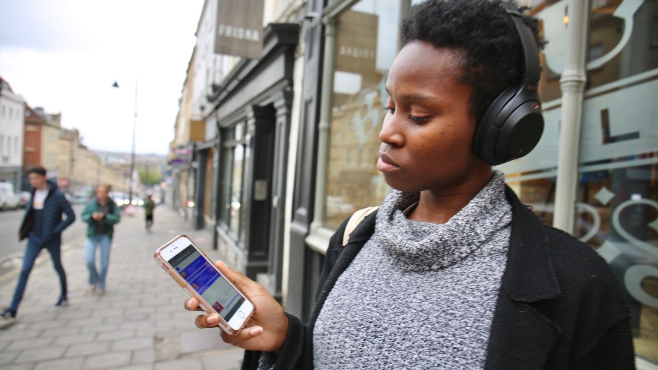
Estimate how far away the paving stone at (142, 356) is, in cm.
427.3
